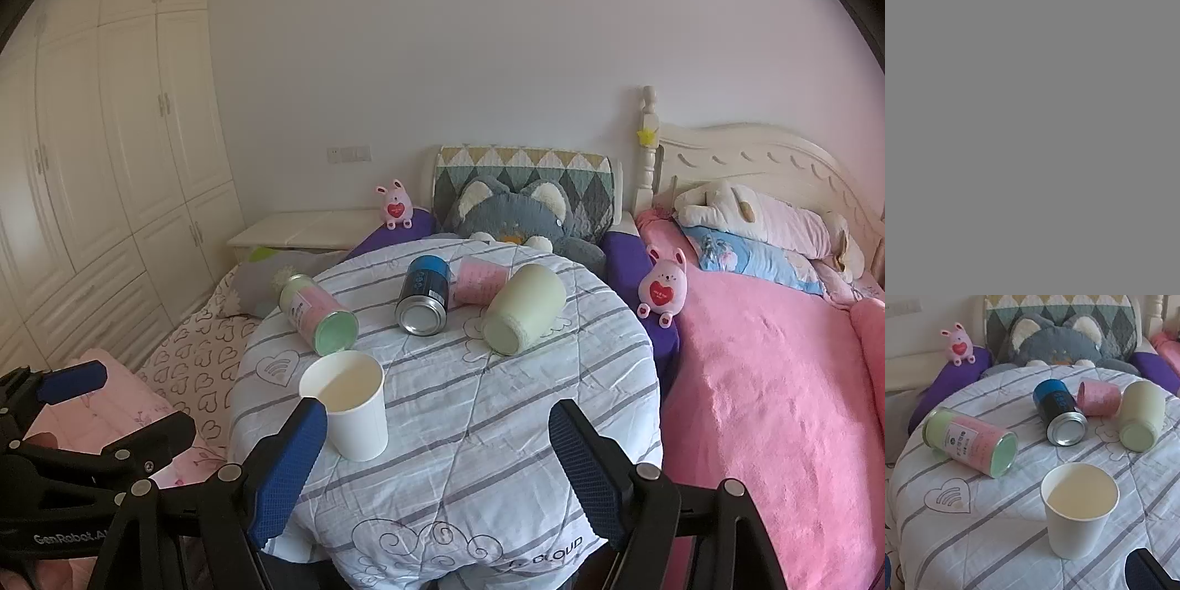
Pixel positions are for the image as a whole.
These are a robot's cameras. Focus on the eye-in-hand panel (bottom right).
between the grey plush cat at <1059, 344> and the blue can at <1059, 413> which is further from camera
the grey plush cat
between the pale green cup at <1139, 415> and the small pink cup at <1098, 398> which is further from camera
the small pink cup
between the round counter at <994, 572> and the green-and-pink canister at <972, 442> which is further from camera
the green-and-pink canister
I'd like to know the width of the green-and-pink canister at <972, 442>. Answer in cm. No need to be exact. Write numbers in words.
six centimetres
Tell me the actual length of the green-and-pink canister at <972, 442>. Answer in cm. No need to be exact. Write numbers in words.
fifteen centimetres
